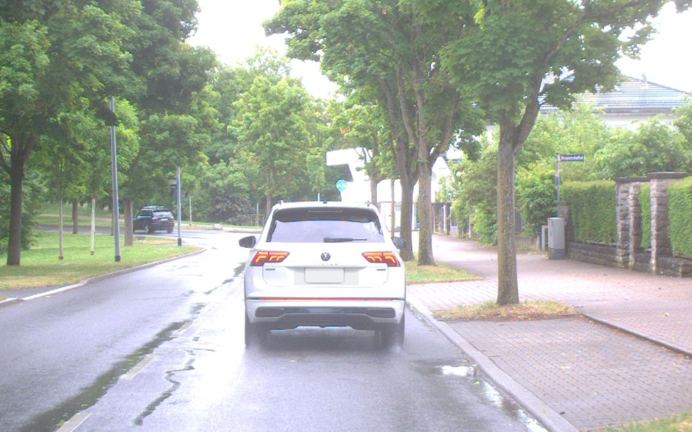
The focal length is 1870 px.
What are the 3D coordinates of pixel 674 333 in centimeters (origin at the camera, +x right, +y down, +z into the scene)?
(370, 132, 2104)

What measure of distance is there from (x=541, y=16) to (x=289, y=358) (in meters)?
10.9

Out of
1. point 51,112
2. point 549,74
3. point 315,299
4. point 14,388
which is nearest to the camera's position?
point 14,388

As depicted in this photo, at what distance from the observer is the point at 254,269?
19.8 meters

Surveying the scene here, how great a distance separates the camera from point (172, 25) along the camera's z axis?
50.0 meters

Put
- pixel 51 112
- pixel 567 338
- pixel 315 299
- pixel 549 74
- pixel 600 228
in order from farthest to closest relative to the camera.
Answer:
pixel 600 228
pixel 51 112
pixel 549 74
pixel 567 338
pixel 315 299

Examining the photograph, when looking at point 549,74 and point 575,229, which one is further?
point 575,229

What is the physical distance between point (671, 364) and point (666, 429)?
221 inches

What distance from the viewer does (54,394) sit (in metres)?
15.7

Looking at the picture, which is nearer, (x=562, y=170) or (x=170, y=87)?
(x=170, y=87)

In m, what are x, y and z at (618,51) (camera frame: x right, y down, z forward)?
(3.81, -2.29, 26.18)

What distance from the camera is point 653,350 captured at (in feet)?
63.8

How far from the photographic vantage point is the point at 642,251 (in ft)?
143

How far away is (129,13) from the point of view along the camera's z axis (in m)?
42.6

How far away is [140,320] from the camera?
2614 cm

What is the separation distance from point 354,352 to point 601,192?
31.0 metres

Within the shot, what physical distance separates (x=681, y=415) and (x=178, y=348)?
27.3 ft

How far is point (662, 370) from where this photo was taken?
56.6ft

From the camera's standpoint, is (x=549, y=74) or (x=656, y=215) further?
(x=656, y=215)

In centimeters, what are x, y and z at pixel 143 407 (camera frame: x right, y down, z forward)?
(-159, 149, 1460)

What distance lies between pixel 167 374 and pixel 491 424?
4638mm

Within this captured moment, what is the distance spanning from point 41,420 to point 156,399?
5.17ft

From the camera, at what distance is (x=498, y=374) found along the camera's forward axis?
1787 centimetres
